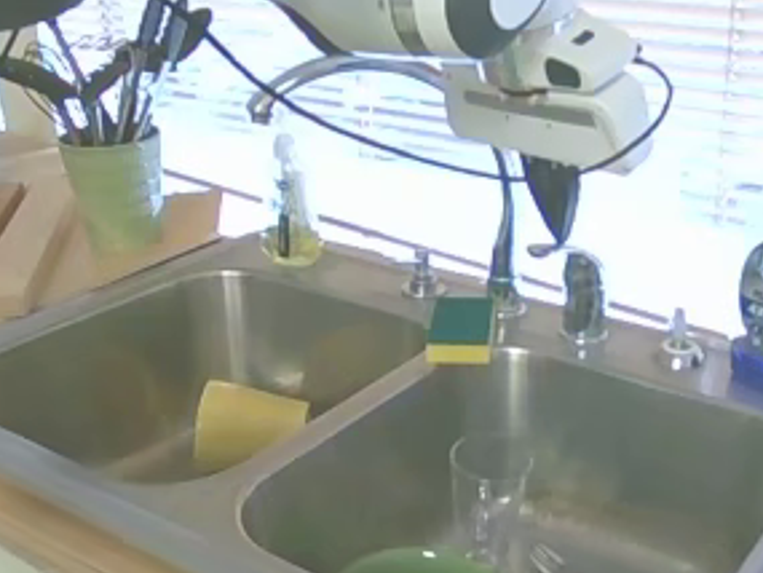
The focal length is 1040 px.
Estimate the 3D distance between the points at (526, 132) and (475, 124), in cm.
6.0
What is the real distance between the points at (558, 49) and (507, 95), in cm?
6.7
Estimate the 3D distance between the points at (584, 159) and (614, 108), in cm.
6.2
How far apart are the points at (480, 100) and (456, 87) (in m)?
0.03
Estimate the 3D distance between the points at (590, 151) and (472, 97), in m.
0.13
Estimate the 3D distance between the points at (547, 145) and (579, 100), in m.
0.07
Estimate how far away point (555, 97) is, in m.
0.81
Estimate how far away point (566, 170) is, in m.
0.88
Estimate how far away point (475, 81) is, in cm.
88.0
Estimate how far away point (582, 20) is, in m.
0.82
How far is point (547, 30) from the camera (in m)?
0.79
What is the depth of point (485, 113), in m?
0.90
